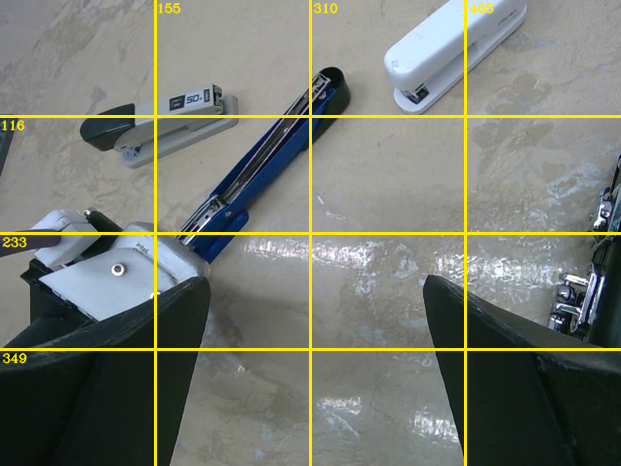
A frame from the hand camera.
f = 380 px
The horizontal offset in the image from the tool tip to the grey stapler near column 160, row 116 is 14.2 cm to the left.
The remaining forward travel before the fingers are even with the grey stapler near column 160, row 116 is 22.4 cm.
